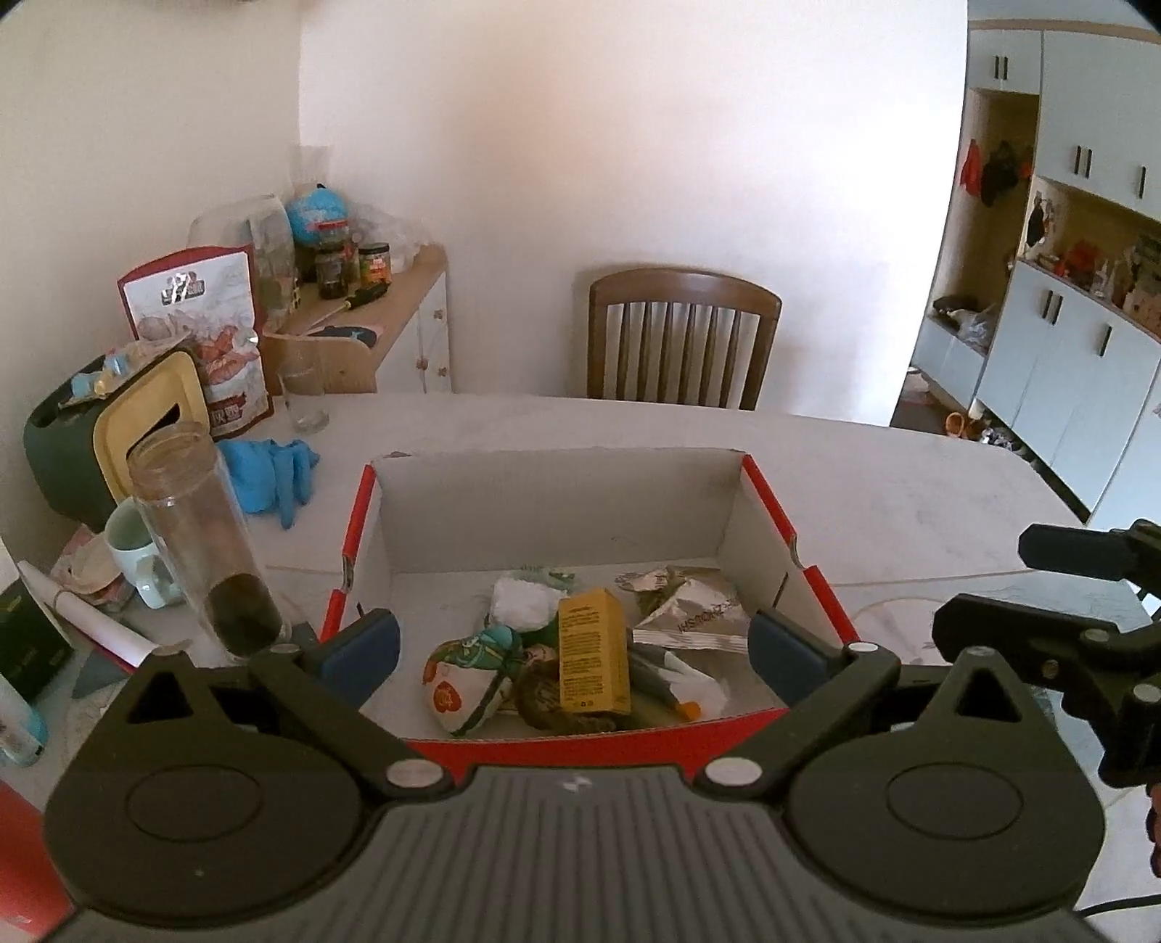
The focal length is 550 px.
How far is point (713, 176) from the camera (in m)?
0.838
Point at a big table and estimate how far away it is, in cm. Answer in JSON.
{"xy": [908, 479], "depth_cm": 50.1}
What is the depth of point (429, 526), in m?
0.333
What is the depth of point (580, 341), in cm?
105.6
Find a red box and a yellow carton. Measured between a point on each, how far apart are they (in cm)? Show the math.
Red box: pixel (799, 574), depth ~ 27.9 cm
Yellow carton: pixel (592, 657), depth ~ 26.2 cm
Offset across the image ~ 11.9 cm
Depth offset = 27.9 - 26.2 = 1.7 cm
Total distance = sqrt(offset across the image**2 + depth offset**2) = sqrt(11.9**2 + 1.7**2) = 12.0 cm
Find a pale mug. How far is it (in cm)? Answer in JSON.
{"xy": [138, 556], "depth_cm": 27.0}
